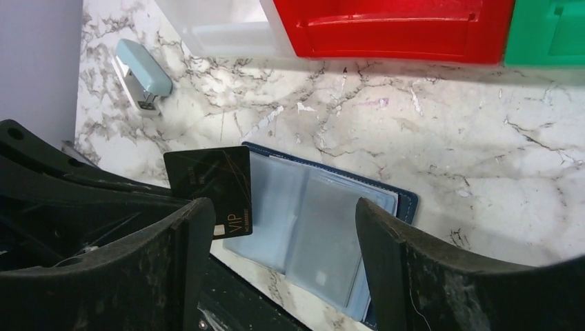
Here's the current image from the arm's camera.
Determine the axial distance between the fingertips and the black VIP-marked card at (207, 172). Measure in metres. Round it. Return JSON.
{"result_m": 0.04}
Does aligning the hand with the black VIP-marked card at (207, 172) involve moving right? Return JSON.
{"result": false}
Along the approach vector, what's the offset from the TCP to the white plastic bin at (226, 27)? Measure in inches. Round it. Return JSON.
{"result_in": 6}
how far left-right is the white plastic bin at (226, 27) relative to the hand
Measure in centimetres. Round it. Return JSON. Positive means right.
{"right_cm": -5}
